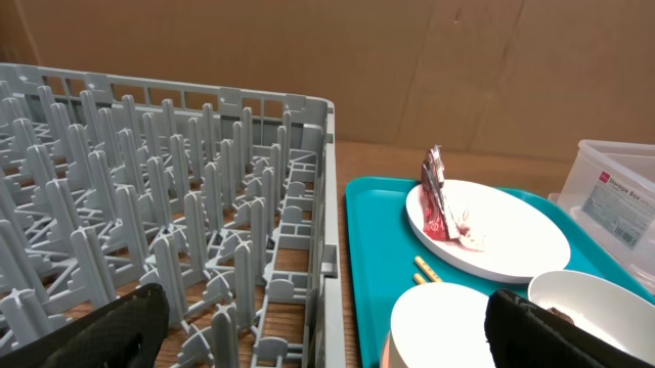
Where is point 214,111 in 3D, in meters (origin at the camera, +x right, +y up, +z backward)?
(-0.166, 0.106, -0.483)

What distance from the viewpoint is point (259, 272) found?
0.29 metres

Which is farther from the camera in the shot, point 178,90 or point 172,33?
point 172,33

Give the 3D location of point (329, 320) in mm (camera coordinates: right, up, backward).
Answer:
(0, -67, -164)

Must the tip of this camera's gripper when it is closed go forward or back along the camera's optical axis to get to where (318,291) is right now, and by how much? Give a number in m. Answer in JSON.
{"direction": "forward", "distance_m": 0.124}

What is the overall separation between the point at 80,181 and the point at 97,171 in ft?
0.33

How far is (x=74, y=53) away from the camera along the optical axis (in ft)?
1.74

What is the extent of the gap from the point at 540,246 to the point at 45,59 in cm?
77.3

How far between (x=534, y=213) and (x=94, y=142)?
1.975 feet

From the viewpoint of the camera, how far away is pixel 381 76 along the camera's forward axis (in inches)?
21.88

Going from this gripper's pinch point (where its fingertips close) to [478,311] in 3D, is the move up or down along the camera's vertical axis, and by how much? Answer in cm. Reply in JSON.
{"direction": "down", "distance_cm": 4.0}

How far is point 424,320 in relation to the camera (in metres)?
0.19

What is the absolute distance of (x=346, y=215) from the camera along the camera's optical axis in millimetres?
413

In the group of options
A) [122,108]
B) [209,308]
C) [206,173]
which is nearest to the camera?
[209,308]

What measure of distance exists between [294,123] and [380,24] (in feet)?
0.68

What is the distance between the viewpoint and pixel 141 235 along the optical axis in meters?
0.28

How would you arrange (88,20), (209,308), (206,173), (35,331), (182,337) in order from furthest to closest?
(88,20) > (206,173) > (209,308) > (182,337) > (35,331)

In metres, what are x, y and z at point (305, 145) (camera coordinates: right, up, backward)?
(-0.034, 0.059, -0.499)

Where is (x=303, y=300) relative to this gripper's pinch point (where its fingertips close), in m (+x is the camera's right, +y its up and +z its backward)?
(-0.020, -0.063, -0.184)

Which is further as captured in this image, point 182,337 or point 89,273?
point 182,337

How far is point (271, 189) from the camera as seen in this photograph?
1.012ft

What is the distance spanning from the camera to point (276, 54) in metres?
0.53

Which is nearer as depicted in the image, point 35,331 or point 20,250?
point 35,331

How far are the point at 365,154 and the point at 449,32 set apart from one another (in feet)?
0.77

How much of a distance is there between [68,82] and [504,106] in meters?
0.70

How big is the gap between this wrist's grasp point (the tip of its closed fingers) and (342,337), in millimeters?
73

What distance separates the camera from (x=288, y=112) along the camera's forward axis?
0.44m
